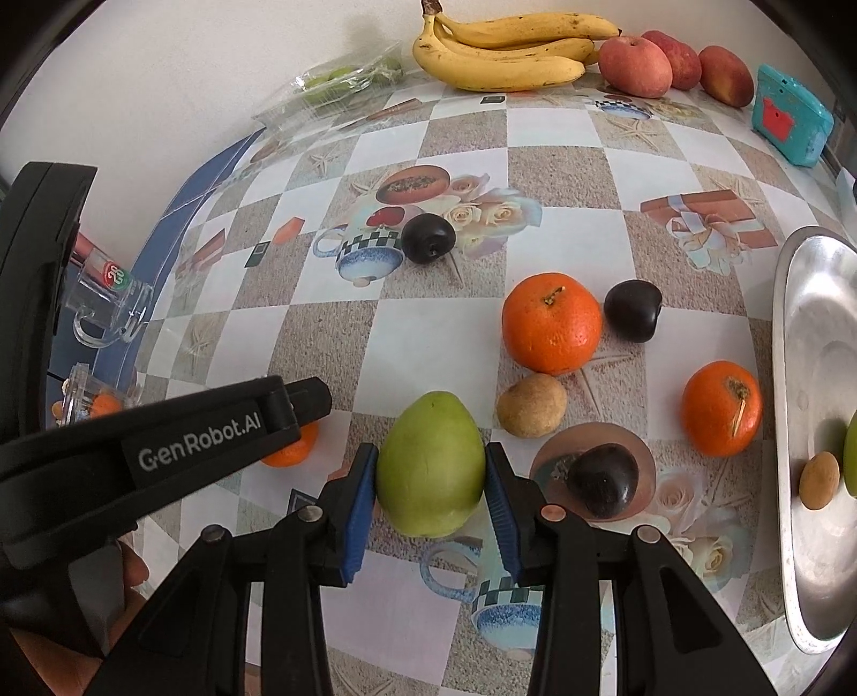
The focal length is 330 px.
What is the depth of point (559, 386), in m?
0.109
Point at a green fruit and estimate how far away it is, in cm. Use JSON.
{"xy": [429, 474], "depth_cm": 9.6}
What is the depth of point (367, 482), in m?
0.097
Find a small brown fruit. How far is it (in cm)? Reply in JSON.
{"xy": [531, 409], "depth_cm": 10.9}
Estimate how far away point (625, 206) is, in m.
0.142
